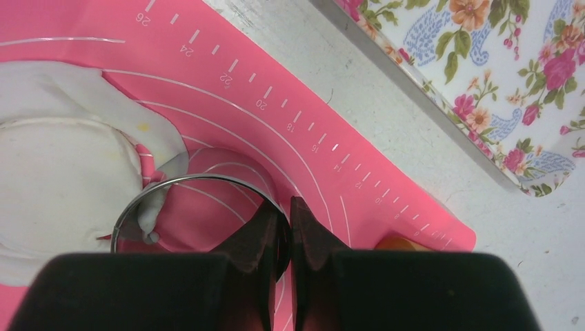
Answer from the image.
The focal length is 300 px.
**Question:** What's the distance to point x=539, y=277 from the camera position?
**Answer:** ~265 millimeters

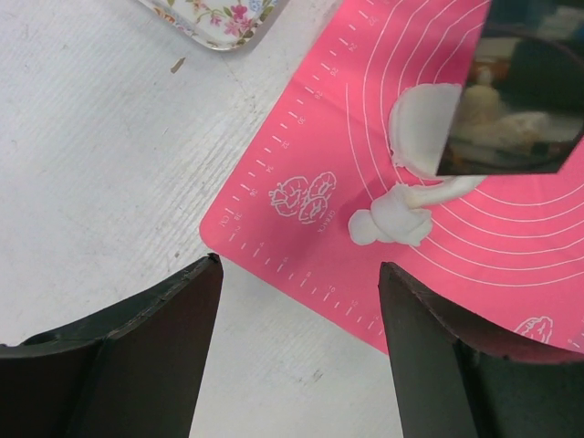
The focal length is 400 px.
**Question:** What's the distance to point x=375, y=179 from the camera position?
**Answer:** ~269 millimeters

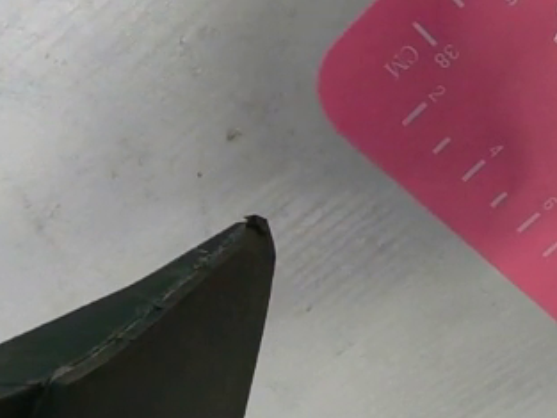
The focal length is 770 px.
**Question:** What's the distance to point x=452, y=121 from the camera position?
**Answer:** ~163 millimeters

